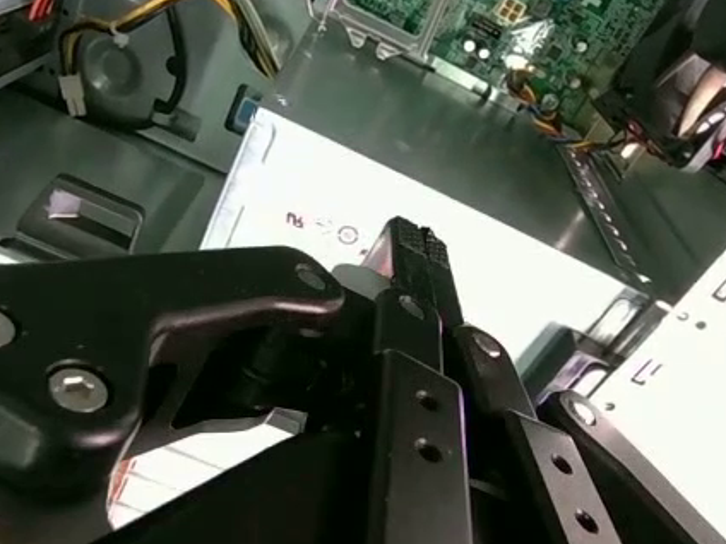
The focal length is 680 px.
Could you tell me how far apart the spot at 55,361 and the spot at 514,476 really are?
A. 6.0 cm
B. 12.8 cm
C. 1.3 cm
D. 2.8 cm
A.
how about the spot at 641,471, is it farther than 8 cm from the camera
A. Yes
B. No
A.
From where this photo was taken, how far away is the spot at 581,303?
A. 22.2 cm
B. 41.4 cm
A.
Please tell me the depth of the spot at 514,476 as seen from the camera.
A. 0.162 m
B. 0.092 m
B.
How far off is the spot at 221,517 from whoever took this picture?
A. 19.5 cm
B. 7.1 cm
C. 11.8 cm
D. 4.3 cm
B.
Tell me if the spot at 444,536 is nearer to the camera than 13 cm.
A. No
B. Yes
B.
